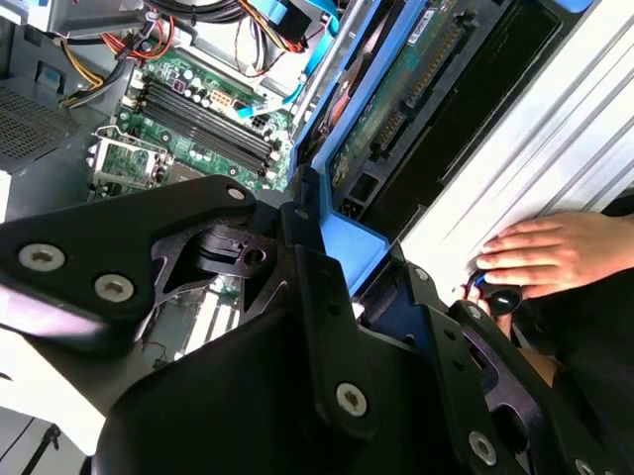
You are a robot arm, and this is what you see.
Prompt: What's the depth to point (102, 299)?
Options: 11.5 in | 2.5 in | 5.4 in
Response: 2.5 in

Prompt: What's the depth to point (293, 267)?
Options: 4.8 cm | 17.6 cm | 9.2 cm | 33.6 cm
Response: 9.2 cm

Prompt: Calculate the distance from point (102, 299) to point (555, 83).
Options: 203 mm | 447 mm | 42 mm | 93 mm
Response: 447 mm

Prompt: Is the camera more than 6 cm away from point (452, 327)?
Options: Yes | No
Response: Yes

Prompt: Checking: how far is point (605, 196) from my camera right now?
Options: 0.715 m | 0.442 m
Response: 0.442 m

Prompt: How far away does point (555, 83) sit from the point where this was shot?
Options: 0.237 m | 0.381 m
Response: 0.381 m

